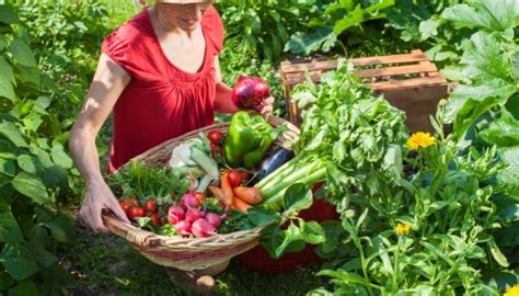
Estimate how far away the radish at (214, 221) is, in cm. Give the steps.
Endpoints: (206, 213), (220, 224)
Physical size ~ 7.2 cm
Size in the image = sqrt((220 - 206)**2 + (224 - 213)**2) = 18 px
Focal length ~ 820 px
Depth = focal length * physical size / size in the image = 820 * 7.2 / 18 = 328.0 cm
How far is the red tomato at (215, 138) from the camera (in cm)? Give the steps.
Endpoints: (207, 136), (225, 136)
Physical size ~ 8.2 cm
Size in the image = 225 - 207 = 18 px
Depth = focal length * physical size / size in the image = 820 * 8.2 / 18 = 373.6 cm
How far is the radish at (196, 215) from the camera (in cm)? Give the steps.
Endpoints: (185, 215), (205, 215)
Physical size ~ 7.8 cm
Size in the image = 205 - 185 = 20 px
Depth = focal length * physical size / size in the image = 820 * 7.8 / 20 = 319.8 cm
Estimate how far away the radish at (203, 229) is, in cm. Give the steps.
Endpoints: (191, 228), (215, 228)
Physical size ~ 9.5 cm
Size in the image = 215 - 191 = 24 px
Depth = focal length * physical size / size in the image = 820 * 9.5 / 24 = 324.6 cm
